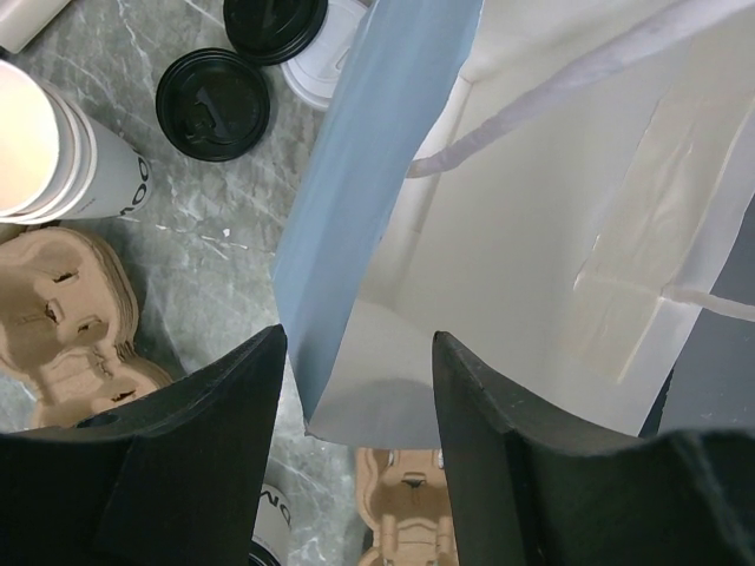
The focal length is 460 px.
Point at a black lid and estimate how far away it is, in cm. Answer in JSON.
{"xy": [214, 97], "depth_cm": 38.3}
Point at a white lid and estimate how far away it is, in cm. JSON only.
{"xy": [313, 71], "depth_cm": 36.7}
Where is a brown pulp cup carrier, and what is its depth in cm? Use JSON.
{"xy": [69, 309], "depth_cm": 37.5}
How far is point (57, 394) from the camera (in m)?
0.346
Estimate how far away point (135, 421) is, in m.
0.076
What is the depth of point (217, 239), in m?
0.398
